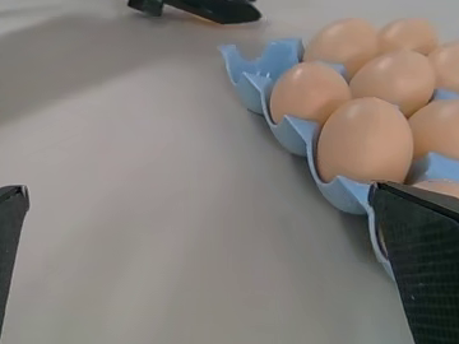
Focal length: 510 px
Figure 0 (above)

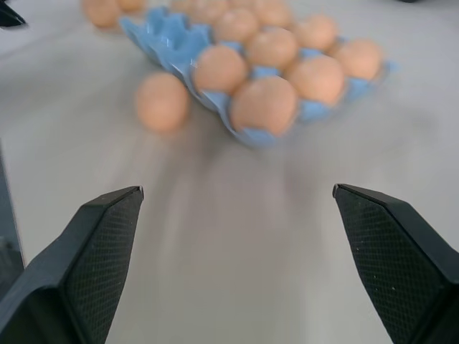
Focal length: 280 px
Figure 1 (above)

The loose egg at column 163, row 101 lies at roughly 20.0 cm from the camera.
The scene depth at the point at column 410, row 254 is 6.3 cm.
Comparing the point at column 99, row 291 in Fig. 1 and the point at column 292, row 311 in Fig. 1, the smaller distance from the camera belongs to the point at column 99, row 291 in Fig. 1.
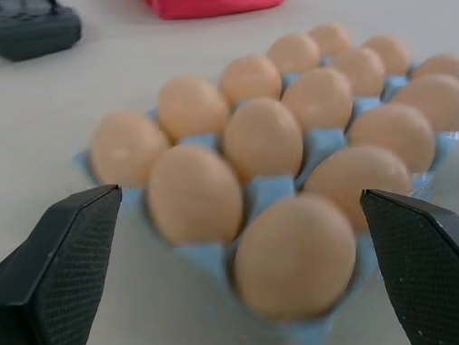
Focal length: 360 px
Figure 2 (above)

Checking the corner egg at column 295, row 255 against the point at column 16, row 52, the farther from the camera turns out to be the point at column 16, row 52.
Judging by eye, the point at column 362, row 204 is 10.2 cm from the camera.
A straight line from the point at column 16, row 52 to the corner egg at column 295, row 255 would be 35.0 cm long.
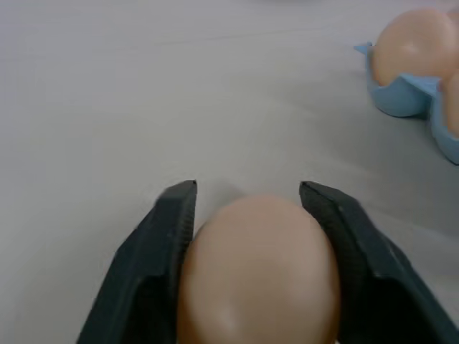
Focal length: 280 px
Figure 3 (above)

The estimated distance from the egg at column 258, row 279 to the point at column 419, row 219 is 9.8 cm.
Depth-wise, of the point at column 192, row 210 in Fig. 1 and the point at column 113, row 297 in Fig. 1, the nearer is the point at column 113, row 297 in Fig. 1.
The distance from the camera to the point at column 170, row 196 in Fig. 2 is 13.8 cm.
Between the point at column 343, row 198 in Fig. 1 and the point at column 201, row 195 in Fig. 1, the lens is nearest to the point at column 343, row 198 in Fig. 1.
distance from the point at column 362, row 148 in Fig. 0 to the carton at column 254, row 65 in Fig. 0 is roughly 11.1 cm
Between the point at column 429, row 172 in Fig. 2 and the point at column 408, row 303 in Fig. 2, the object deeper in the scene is the point at column 429, row 172 in Fig. 2.
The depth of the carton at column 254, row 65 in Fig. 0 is 31.0 cm.
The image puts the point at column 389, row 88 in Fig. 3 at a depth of 15.6 cm.
